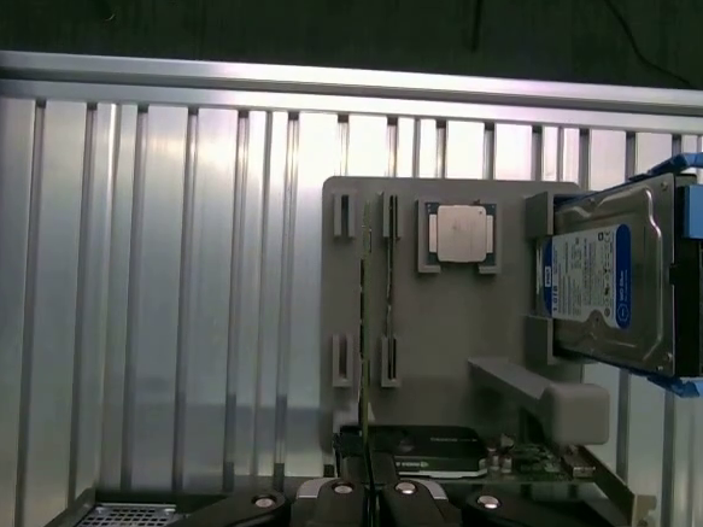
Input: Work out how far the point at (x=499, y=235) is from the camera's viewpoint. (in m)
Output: 0.368 m
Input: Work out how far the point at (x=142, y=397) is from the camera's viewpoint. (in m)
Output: 0.364 m
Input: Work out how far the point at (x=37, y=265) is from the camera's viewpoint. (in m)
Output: 0.363 m
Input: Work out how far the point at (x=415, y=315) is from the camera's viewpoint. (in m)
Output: 0.372 m
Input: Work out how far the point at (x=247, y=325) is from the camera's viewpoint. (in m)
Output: 0.372 m
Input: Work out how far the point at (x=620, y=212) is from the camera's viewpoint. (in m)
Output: 0.272 m
